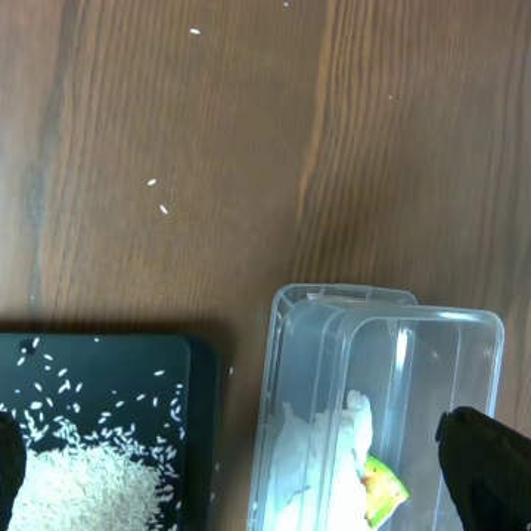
For the fingers to line up with the black tray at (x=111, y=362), the hand should shift 0.084 metres left.
The forward distance from the fingertips along the approach axis to the black tray is 0.211 metres.
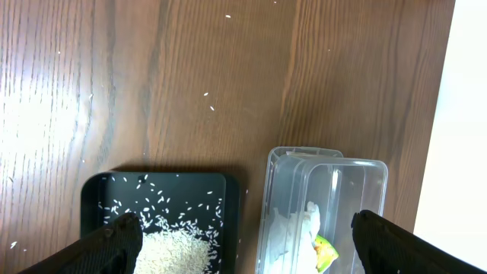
For the fingers to line up with the black tray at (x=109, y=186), the hand should shift 0.175 metres left.
The forward distance from the fingertips along the approach axis to the black tray is 0.185 metres.
